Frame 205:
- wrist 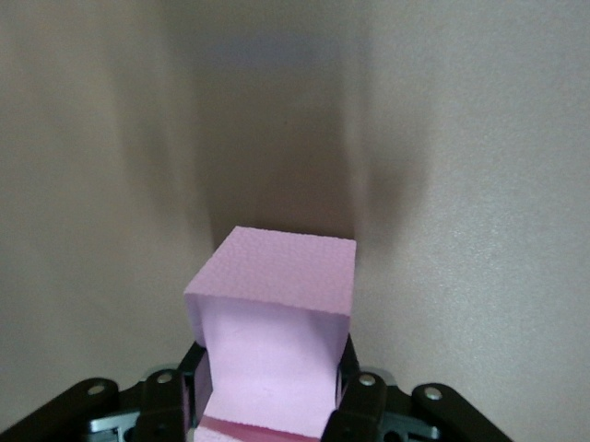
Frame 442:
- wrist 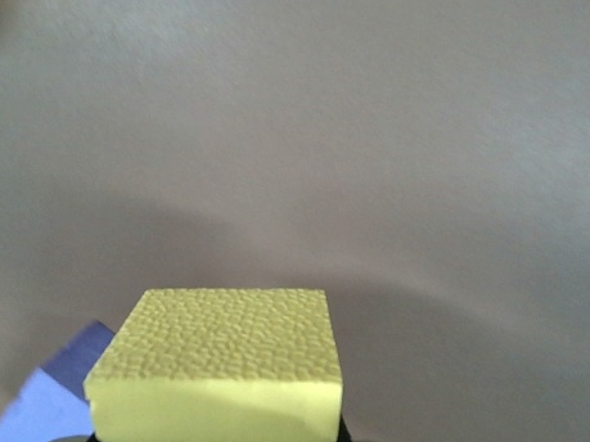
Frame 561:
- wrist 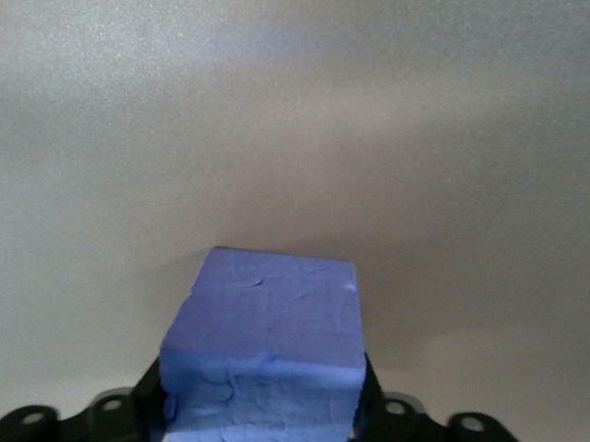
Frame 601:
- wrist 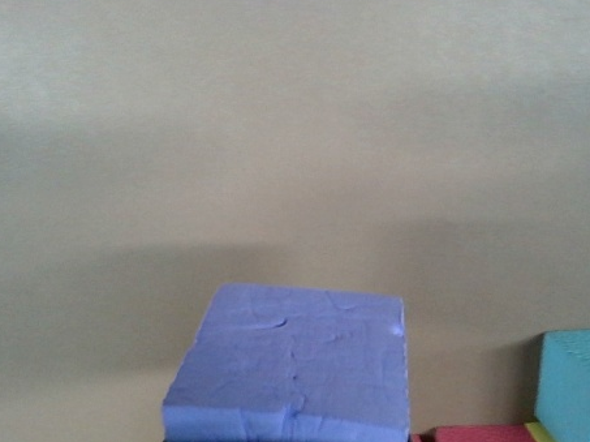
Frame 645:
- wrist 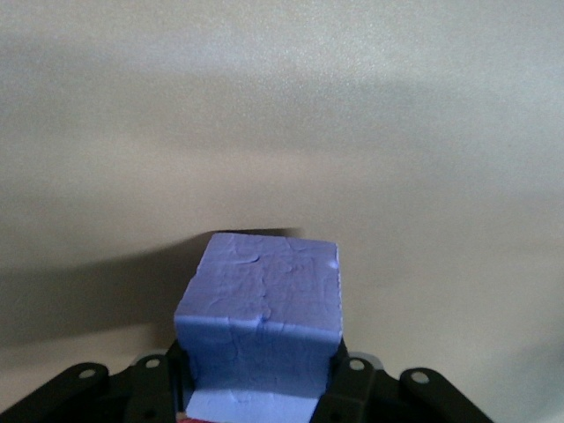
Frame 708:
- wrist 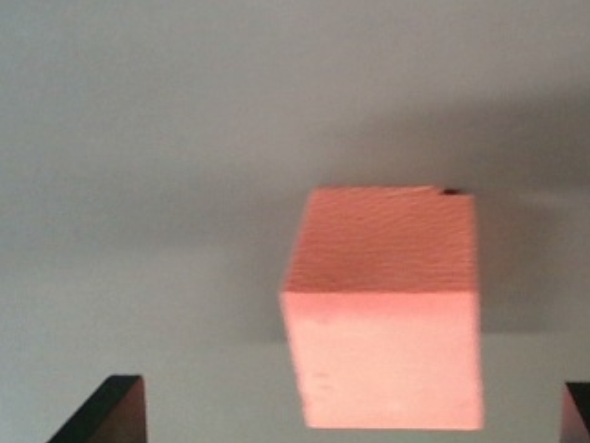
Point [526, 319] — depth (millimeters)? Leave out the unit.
287
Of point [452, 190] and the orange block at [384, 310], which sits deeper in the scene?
point [452, 190]
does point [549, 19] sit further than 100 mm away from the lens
Yes
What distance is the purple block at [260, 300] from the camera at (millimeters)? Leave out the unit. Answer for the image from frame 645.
129
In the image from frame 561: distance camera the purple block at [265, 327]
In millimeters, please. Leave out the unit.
124
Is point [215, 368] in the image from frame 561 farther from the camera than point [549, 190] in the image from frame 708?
No
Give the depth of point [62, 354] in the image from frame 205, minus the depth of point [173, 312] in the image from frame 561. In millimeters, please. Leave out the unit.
75
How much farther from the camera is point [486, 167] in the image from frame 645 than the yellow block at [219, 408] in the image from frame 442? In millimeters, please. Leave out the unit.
103
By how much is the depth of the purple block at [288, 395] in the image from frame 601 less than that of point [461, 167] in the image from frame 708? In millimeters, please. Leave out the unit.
127
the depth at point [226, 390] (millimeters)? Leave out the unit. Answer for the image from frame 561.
117
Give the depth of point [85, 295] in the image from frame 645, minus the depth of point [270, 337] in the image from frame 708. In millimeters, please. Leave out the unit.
-157
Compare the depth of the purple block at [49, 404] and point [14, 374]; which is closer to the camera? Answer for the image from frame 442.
purple block at [49, 404]
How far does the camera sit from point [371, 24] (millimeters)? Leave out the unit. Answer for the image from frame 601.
253
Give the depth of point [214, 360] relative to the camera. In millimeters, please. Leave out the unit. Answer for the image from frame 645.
128
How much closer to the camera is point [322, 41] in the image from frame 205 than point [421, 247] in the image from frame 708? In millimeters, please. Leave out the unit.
85
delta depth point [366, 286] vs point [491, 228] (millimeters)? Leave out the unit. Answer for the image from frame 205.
24
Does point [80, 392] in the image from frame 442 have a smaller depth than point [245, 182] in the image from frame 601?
Yes
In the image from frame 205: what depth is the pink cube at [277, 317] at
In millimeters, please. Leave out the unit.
123
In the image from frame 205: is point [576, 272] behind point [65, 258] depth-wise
No
